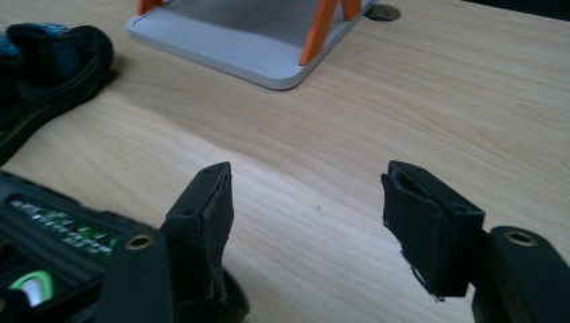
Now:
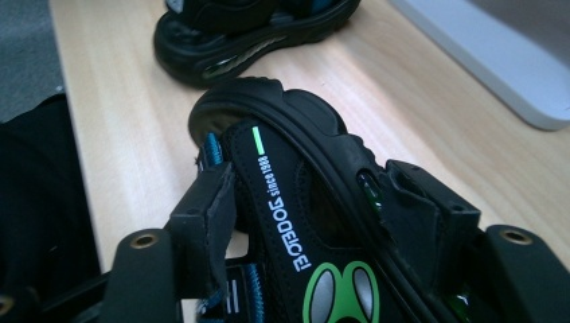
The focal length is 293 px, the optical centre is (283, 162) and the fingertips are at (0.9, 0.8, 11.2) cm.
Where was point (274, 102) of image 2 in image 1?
out of view
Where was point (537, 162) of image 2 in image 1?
[288, 113]
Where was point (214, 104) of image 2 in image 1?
out of view
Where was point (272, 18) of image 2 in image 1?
[23, 95]
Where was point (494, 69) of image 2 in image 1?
[237, 63]
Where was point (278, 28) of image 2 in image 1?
[34, 101]
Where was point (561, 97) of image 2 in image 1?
[288, 63]
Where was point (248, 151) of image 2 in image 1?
out of view
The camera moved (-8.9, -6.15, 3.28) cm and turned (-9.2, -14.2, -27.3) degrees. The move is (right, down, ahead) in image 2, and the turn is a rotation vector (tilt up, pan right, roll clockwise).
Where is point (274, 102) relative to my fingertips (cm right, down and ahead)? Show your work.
Match in image 1: out of view, so can't triangulate
Depth ≈ 12.8 cm
Right of the camera = (x - centre x) · depth / focal length = (274 - 283) · 12.8 / 293 = -0.4 cm
Down from the camera = (y - centre y) · depth / focal length = (102 - 162) · 12.8 / 293 = -2.6 cm
From the fingertips = (right, down, depth) - fingertips = (-0.4, -2.6, 12.8) - (0.9, 0.8, 11.2) = (-1.3, -3.4, 1.6) cm
Between the fingers? no
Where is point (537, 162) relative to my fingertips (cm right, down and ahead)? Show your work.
Match in image 1: (288, 113)
Lens distortion: small
Without the rotation = (288, 113) rotated by (9.2, 14.2, 27.3) degrees = (398, 88)
Parallax in x = 398 - 537 = -139 px
Pixels from centre = 398 - 283 = 115 px
Depth = (focal length · move right - pixels from centre · move ahead) / parallax = (293 · (-8.9) - 115 · 3.28) / (-139) = (-2607.7 - 377.2) / (-139) = -2984.9 / (-139) = 21.5 cm
Right of the camera ≈ 18.8 cm
Down from the camera ≈ 0.0 cm
From the fingertips = (right, down, depth) - fingertips = (18.8, 0.0, 21.5) - (0.9, 0.8, 11.2) = (17.9, -0.8, 10.3) cm
Between the fingers? no
